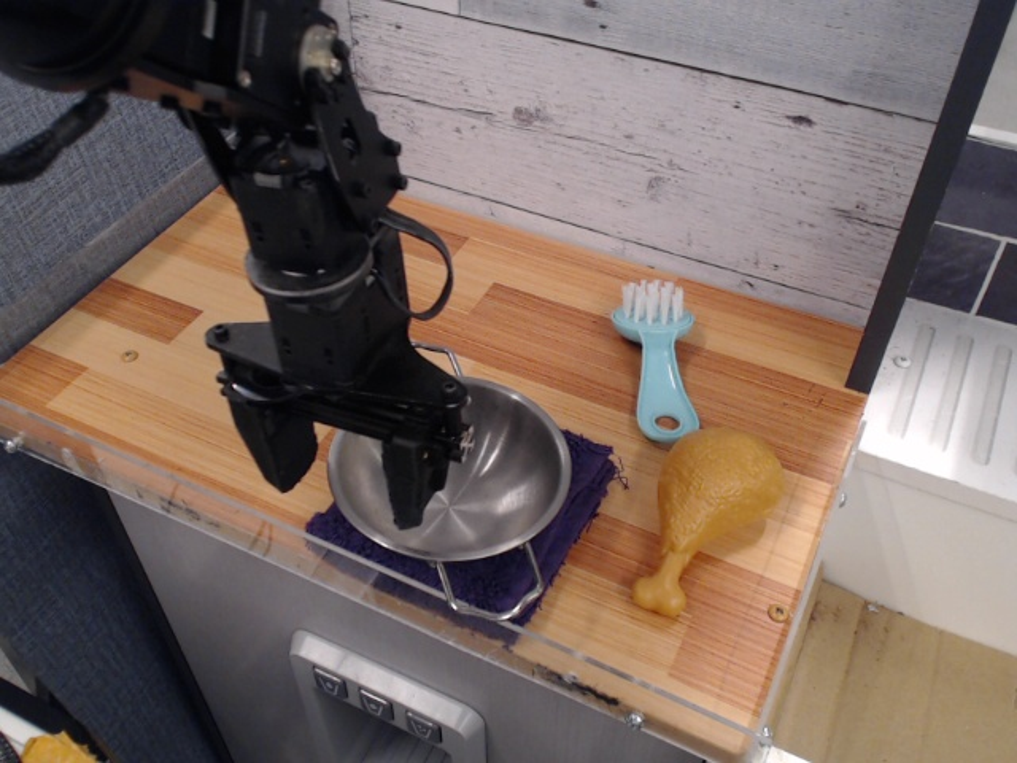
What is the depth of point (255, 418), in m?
0.354
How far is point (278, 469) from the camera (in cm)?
37.3
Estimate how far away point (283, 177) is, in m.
0.278
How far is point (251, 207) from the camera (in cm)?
28.9
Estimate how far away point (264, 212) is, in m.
0.289
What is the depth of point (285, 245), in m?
0.295
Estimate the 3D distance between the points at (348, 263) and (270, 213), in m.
0.028
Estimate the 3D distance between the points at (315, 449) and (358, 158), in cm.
14.8
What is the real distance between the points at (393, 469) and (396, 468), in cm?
0.2
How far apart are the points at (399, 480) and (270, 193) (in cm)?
11.2
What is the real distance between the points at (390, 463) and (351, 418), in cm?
2.3
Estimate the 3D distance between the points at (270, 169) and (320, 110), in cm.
3.1
